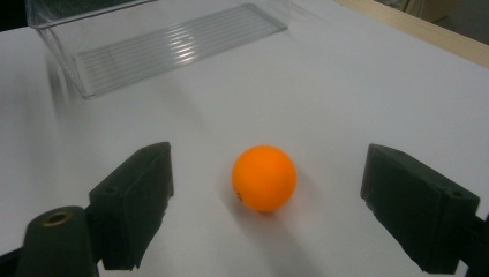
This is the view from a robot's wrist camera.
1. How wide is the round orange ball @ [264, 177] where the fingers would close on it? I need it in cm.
Approx. 3.9cm
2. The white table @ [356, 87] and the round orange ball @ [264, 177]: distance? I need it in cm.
Approx. 15.9cm
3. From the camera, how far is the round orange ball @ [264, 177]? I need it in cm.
Approx. 14.2cm
